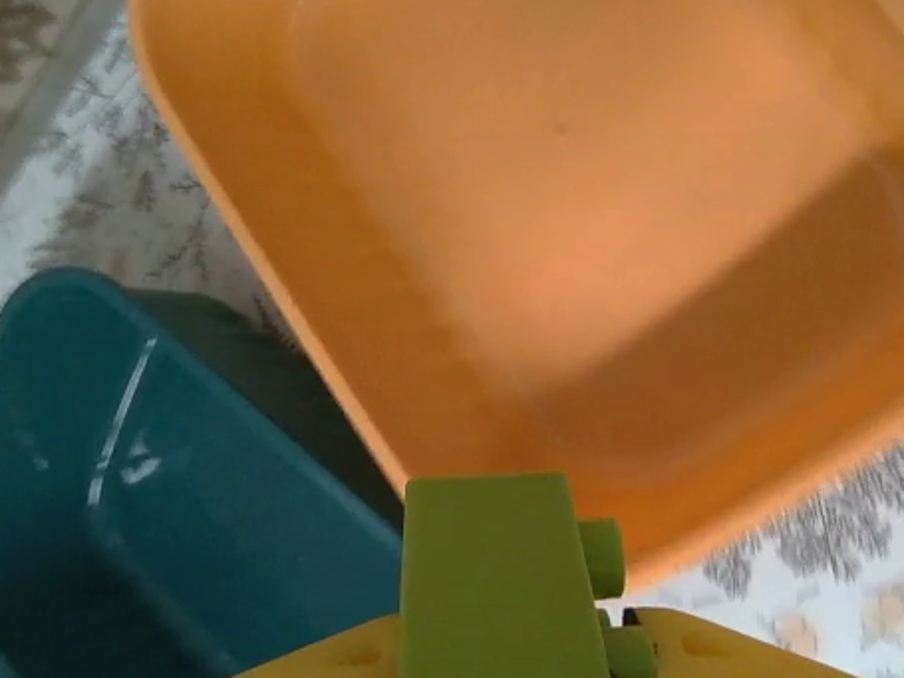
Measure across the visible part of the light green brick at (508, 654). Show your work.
True span: about 2.4 cm
Endpoints: (400, 654), (652, 654)
Apparent span = 652 - 400 = 252 px
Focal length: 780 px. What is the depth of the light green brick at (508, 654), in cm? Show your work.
Depth = focal length * true span / apparent span = 780 * 2.4 / 252 = 7.4 cm
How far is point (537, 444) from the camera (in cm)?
25.3
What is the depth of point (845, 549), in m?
0.227
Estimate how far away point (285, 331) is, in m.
0.303
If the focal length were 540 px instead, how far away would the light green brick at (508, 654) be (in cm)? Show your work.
Depth = focal length * true span / apparent span = 540 * 2.4 / 252 = 5.1 cm
